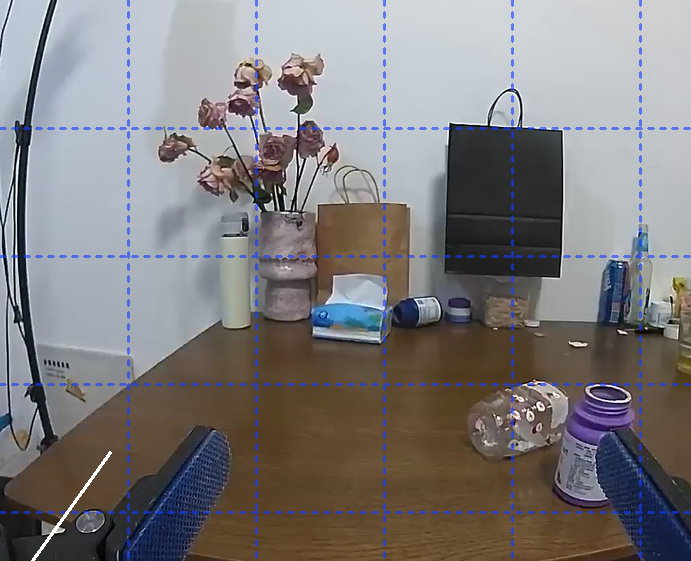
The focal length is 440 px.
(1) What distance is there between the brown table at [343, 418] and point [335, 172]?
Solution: 67.3 cm
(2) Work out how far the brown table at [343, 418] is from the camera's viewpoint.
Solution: 49.7 cm
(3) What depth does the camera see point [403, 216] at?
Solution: 98.5 cm
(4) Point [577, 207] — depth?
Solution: 97.1 cm
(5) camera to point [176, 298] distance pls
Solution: 111.2 cm
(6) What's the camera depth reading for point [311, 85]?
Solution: 73.4 cm
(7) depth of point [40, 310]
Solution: 116.9 cm
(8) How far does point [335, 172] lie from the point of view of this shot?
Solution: 102.2 cm
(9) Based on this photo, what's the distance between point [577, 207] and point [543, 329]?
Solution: 33.1 cm
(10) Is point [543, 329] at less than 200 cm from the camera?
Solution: yes
